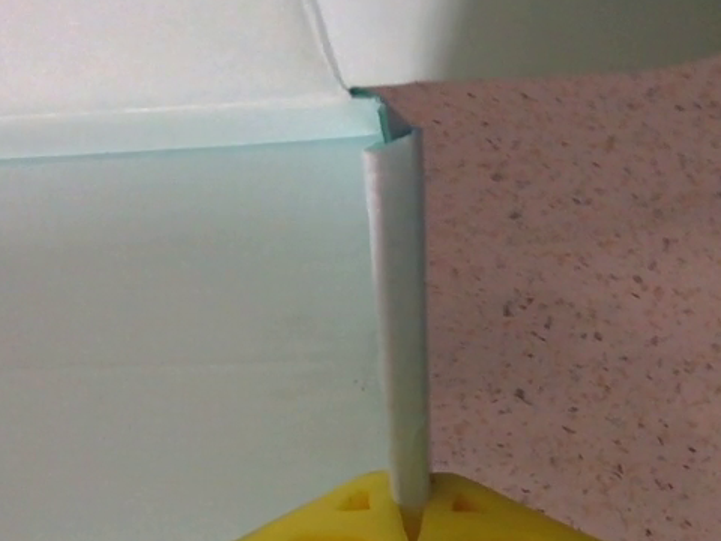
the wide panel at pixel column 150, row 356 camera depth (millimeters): 121
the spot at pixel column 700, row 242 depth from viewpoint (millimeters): 195
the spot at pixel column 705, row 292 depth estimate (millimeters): 192
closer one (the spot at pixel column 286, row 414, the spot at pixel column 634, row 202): spot at pixel column 286, row 414
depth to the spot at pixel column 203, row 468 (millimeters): 127
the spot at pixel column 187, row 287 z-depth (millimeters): 116
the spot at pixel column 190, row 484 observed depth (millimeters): 128
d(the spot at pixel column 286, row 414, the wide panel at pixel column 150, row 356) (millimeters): 29
